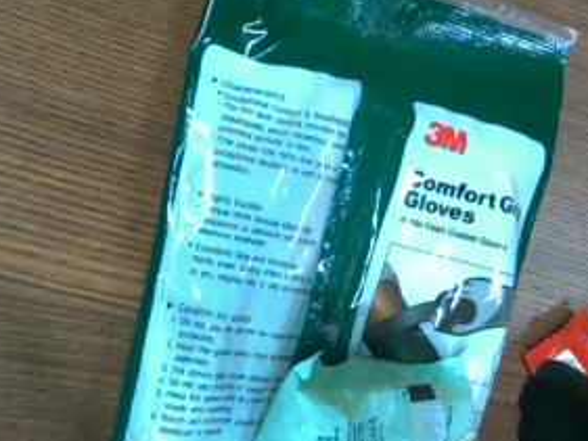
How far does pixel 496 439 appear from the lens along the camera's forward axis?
0.885 ft

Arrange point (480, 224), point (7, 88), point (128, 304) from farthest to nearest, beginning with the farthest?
1. point (480, 224)
2. point (128, 304)
3. point (7, 88)

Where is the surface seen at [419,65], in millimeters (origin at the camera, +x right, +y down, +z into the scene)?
(39, -49, 222)

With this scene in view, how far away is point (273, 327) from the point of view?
0.210 meters

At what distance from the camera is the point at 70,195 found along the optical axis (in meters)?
0.194

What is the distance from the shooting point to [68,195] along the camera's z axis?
0.193m

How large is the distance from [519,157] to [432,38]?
5.2cm

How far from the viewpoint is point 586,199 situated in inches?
10.93

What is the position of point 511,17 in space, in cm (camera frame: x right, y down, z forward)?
(7.4, -7.0, 24.5)

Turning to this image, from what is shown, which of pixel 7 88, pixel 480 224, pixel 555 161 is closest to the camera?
pixel 7 88

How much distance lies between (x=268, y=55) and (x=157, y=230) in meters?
0.062

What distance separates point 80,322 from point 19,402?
29 mm

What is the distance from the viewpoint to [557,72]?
0.249 m

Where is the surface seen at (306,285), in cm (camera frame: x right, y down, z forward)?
(0.3, 2.0, 21.4)

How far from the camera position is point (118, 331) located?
20.4cm

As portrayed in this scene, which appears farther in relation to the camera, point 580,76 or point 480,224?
point 580,76

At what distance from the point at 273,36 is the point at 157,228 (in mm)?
67

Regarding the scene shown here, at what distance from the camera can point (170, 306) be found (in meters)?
0.194

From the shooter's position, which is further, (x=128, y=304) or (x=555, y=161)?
(x=555, y=161)

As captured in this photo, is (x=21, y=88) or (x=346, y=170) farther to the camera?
(x=346, y=170)

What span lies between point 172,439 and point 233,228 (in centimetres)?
6.3

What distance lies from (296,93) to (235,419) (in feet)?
0.324

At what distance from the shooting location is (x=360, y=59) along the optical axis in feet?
0.699
